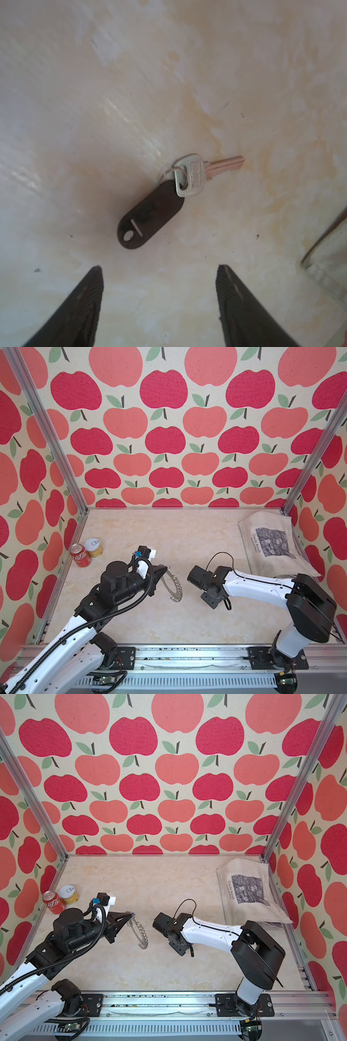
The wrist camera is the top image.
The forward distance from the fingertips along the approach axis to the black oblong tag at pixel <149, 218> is 1.1 in.
